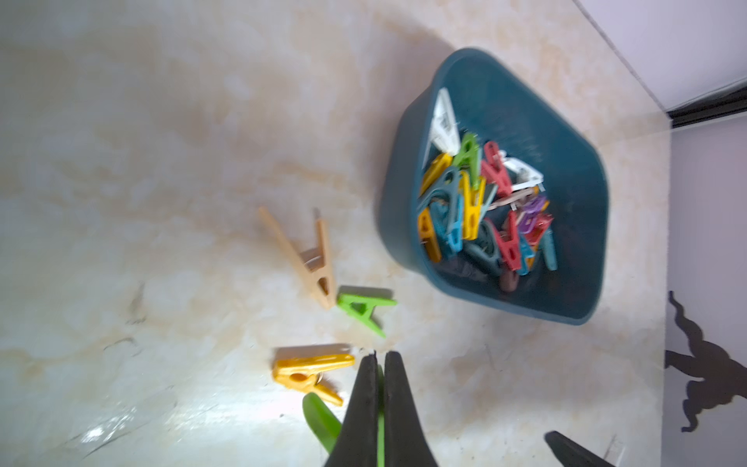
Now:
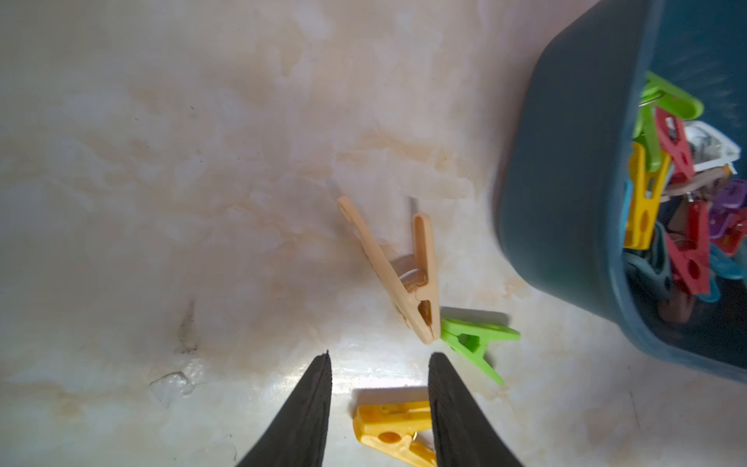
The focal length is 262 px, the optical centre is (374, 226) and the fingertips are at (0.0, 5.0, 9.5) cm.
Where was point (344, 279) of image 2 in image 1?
[265, 267]
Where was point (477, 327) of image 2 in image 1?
[365, 297]
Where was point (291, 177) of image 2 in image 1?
[223, 194]
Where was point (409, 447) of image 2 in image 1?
[313, 384]
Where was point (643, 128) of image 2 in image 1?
[469, 162]
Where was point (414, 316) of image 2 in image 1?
[315, 289]
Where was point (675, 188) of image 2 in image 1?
[501, 200]
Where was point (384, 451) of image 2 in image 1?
[296, 389]
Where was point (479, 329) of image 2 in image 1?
[366, 298]
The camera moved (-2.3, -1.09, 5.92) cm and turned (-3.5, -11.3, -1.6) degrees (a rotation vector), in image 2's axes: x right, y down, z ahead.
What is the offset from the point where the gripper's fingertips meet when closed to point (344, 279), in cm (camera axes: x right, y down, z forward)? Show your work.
In image 1: (265, 267)
Lens distortion: small
With the camera's turn undone = (265, 267) rotated by (3.5, 11.3, 1.6) degrees = (321, 247)
Parallax in y = 247 - 279 = -32 px
Pixels from centre = 247 - 226 = 21 px
Depth = (focal length * move down - pixels from centre * move ahead) / parallax = (262 * (-1.09) - 21 * 5.92) / (-32) = (-285.58 - 124.32) / (-32) = -409.9 / (-32) = 12.8 cm
Right of the camera = (x - centre x) * depth / focal length = (344 - 374) * 12.8 / 262 = -1.5 cm
Down from the camera = (y - centre y) * depth / focal length = (279 - 226) * 12.8 / 262 = 2.6 cm
Offset = (right, down, depth) - fingertips = (-1.5, 2.6, 12.8) - (0.0, 5.0, 9.5) = (-1.5, -2.4, 3.3) cm
Is that point where the fingertips would close? no
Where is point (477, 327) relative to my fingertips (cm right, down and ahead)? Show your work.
In image 1: (365, 297)
Lens distortion: small
With the camera's turn undone = (365, 297) rotated by (3.5, 11.3, 1.6) degrees = (415, 281)
Parallax in x = 415 - 477 = -62 px
Pixels from centre = 415 - 374 = 41 px
Depth = (focal length * move right - pixels from centre * move ahead) / parallax = (262 * (-2.3) - 41 * 5.92) / (-62) = (-602.6 - 242.72) / (-62) = -845.32 / (-62) = 13.6 cm
Right of the camera ~ 5.4 cm
Down from the camera ~ 4.9 cm
Offset = (right, down, depth) - fingertips = (5.4, 4.9, 13.6) - (0.0, 5.0, 9.5) = (5.4, -0.1, 4.1) cm
Is that point where the fingertips would close? no
